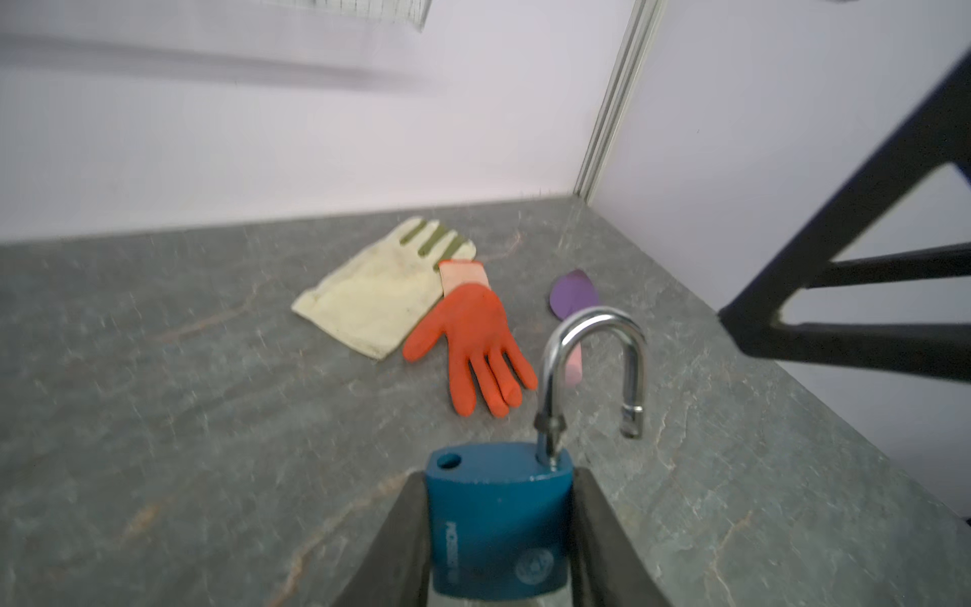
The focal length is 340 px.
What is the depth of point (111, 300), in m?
0.359
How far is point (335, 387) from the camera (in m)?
0.334
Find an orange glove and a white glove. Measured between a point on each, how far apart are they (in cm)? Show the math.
Orange glove: pixel (467, 317), depth: about 40.4 cm
White glove: pixel (369, 302), depth: about 41.3 cm
Offset across the image: about 12.0 cm
Depth offset = 41.3 - 40.4 = 0.9 cm
Straight-line distance = sqrt(offset across the image^2 + depth offset^2) = sqrt(12.0^2 + 0.9^2) = 12.0 cm
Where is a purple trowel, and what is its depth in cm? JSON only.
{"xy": [574, 296], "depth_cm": 48.7}
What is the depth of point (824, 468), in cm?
36.9
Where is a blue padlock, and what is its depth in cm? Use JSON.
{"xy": [497, 485], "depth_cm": 7.9}
